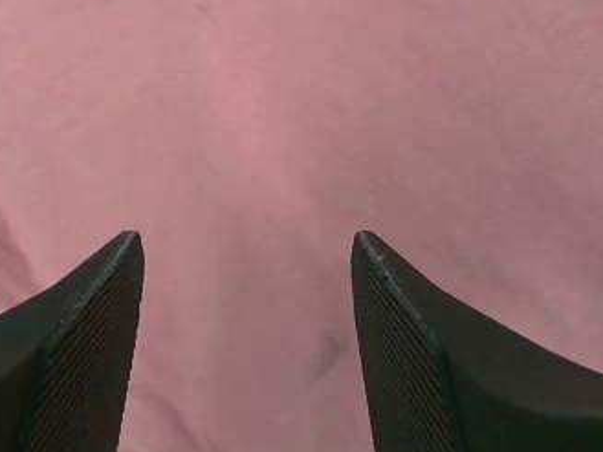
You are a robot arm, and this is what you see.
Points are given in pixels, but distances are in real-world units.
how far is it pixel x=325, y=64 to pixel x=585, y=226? 84 mm
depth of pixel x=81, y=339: 96 mm
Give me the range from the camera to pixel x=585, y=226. 190 mm
